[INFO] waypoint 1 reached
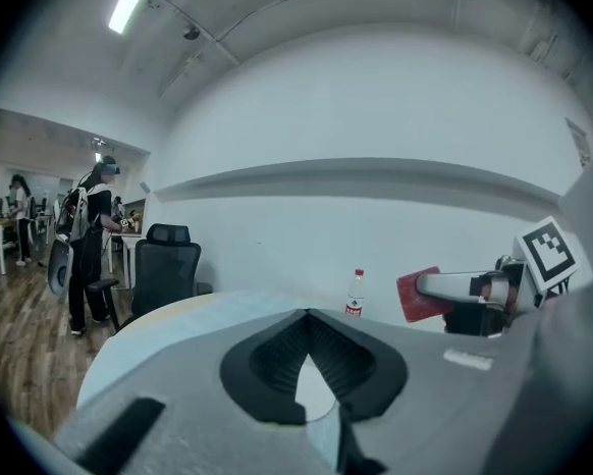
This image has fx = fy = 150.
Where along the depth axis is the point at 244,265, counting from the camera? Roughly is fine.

1138 millimetres

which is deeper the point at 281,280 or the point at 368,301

the point at 281,280

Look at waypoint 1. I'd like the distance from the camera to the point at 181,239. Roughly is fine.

1078 millimetres

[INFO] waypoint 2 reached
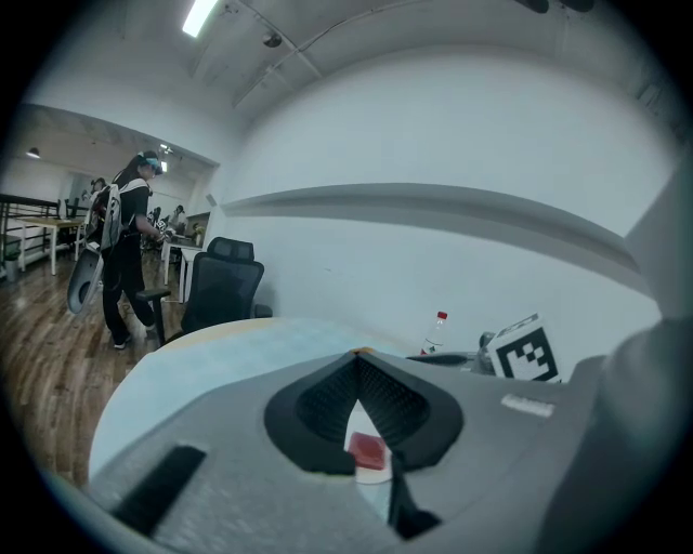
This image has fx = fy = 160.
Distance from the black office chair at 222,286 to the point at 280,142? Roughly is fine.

1445 millimetres

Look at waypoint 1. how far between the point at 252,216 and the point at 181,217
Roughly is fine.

1178 millimetres

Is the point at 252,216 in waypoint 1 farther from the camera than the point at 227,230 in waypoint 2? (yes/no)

no

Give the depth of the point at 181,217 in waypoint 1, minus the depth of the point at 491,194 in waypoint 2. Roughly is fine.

1120 millimetres

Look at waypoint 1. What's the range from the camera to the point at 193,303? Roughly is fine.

554 millimetres

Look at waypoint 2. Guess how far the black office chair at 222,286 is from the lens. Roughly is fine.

980 millimetres

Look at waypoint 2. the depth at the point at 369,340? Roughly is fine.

706 millimetres

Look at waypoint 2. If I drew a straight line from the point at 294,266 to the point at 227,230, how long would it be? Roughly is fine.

1715 millimetres

